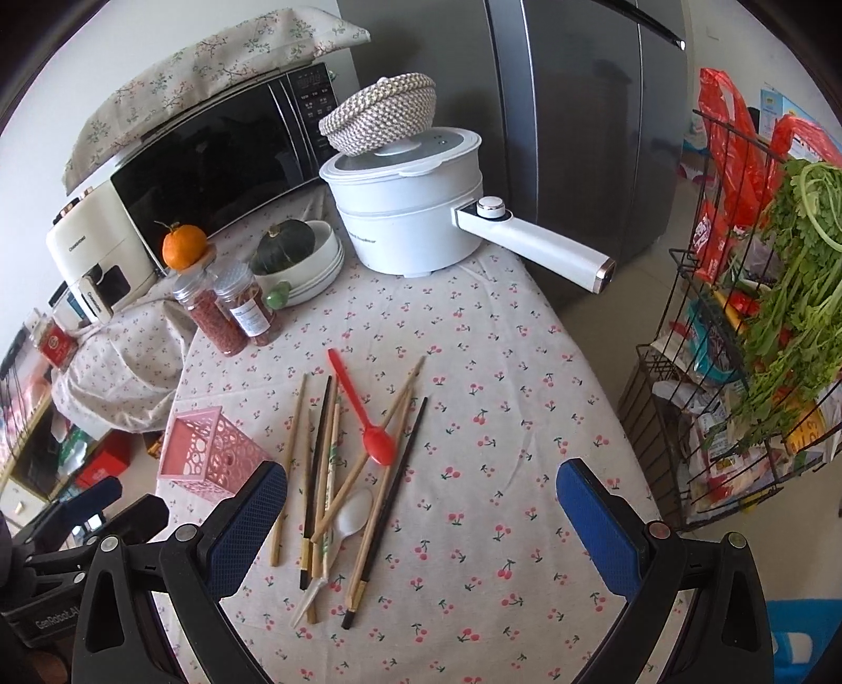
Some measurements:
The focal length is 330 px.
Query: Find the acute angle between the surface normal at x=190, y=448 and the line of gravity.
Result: 88 deg.
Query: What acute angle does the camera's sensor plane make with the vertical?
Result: 47 deg.
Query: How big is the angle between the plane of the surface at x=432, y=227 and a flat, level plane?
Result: 85 deg.
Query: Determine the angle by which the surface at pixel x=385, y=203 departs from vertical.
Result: 4 deg.
